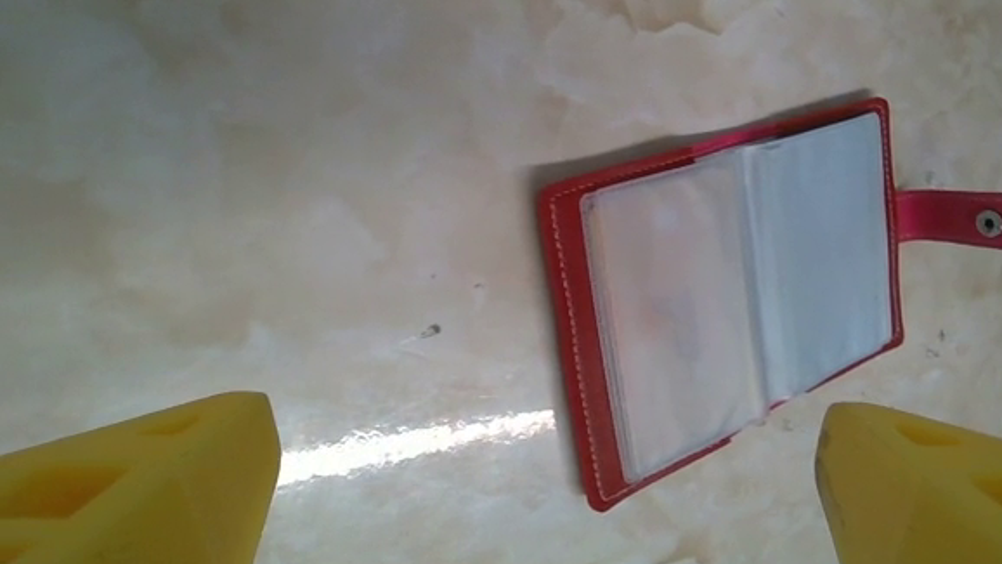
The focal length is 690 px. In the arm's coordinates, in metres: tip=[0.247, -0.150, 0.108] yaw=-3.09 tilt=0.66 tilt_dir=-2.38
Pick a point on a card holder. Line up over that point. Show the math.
Card holder: at (722, 271)
Going straight down, the gripper lands at: (359, 301)
Gap right in the picture ≈ 0.116 m
Gap up in the picture ≈ -0.001 m
Picture right, in the arm's axes = (cos(yaw), sin(yaw)) = (cos(-3.09), sin(-3.09)) = (-0.999, -0.052)
Picture up, in the arm's axes = (-sin(yaw), cos(yaw)) = (0.052, -0.999)
Move = gap right · picture right + gap up · picture up = 0.116 · (-0.999, -0.052) + (-0.001) · (0.052, -0.999) = (-0.116, -0.005) m
Goal = tip + move = (0.247, -0.150) + (-0.116, -0.005) = (0.131, -0.155) m
Length of the move = √((-0.116)² + (-0.005)²) = 0.116 m
Lined up to begin with (within 0.02 m)? 0.116 ≥ 0.02, so no
